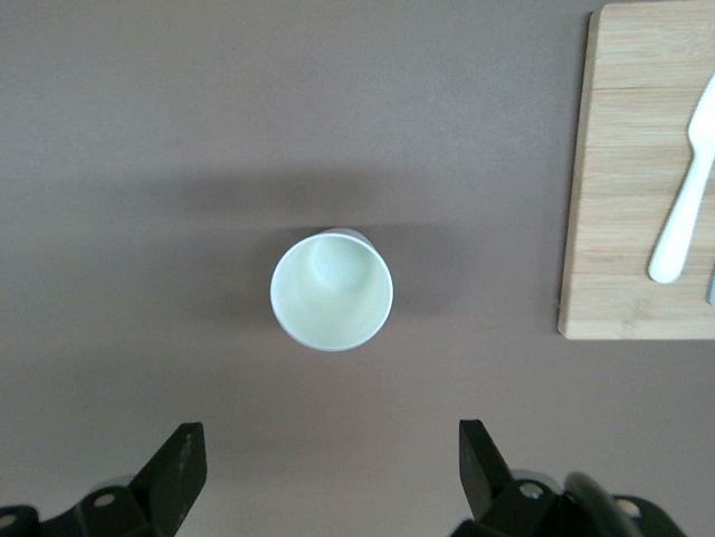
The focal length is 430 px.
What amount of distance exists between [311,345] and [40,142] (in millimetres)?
264

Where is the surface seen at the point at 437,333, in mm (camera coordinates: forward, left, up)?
(359, -64, -53)

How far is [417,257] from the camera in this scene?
343 mm

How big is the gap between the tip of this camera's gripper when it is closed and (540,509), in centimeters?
8.5

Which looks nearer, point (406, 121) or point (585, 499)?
point (585, 499)

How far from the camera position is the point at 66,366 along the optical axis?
1.242ft

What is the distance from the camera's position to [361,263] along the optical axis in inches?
13.48

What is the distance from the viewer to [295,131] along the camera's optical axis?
12.61 inches

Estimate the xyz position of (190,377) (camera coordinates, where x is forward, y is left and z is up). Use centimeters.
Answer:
(37.7, 14.8, -9.4)

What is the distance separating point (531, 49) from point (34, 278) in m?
0.43

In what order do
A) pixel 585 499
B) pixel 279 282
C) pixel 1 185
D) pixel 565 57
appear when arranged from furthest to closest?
pixel 1 185
pixel 565 57
pixel 279 282
pixel 585 499

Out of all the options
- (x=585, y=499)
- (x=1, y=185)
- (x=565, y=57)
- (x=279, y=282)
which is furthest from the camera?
(x=1, y=185)

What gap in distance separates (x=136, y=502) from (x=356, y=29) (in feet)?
0.99

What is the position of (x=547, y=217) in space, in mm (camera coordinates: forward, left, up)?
(331, -144, 40)

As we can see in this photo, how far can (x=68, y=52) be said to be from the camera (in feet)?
1.02

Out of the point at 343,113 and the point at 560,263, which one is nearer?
the point at 343,113

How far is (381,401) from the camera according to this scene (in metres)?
0.38

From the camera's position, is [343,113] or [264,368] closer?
[343,113]

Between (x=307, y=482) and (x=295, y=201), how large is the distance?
0.854 feet

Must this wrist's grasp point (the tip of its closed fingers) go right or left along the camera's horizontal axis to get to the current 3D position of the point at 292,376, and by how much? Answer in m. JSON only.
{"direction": "left", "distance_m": 0.048}

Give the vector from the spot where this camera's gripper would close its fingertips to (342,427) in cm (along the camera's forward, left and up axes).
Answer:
(22.2, 0.5, -8.1)

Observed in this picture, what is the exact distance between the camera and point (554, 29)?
29.6 centimetres

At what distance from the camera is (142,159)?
0.33m

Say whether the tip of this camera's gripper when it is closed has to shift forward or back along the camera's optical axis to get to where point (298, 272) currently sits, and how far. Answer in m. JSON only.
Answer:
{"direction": "forward", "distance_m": 0.145}

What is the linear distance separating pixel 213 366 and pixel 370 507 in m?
0.20

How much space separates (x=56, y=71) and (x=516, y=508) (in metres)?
0.39

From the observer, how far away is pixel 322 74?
1.015ft
